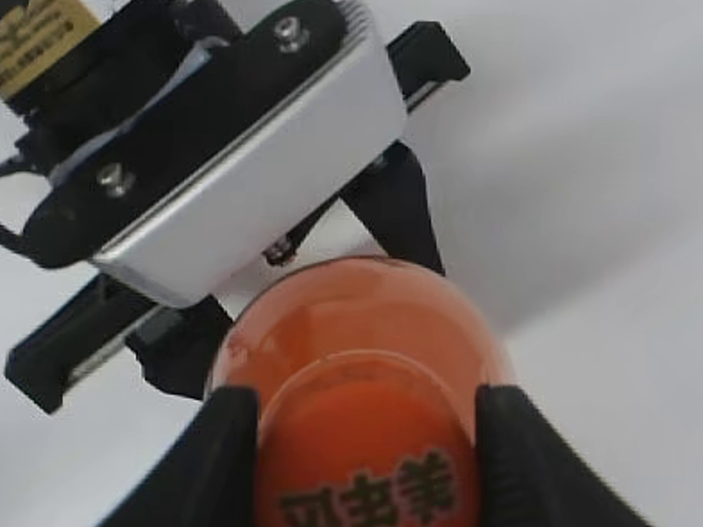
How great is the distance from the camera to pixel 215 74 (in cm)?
18.1

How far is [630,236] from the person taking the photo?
34.8cm

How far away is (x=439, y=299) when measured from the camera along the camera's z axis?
157 mm

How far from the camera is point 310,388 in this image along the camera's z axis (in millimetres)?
112

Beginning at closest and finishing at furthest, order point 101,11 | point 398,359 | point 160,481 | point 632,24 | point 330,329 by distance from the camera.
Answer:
1. point 160,481
2. point 398,359
3. point 330,329
4. point 101,11
5. point 632,24

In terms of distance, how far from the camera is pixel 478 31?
0.348 meters

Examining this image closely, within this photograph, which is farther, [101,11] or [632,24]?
[632,24]

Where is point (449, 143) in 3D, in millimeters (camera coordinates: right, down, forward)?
(39, -48, 349)

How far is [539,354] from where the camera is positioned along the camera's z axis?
349 mm

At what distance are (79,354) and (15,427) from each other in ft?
0.370

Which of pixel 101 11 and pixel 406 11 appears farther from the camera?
pixel 406 11

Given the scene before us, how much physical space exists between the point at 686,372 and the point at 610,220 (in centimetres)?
6.8

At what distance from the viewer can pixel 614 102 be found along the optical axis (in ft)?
1.139

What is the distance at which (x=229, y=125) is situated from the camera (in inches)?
6.83

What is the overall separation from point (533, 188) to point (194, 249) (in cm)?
20.4

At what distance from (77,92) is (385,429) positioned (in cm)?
15.0

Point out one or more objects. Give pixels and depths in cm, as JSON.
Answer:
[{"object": "cap", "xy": [365, 502], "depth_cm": 10.4}]

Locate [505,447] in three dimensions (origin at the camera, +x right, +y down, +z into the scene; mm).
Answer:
(17, 21, 98)
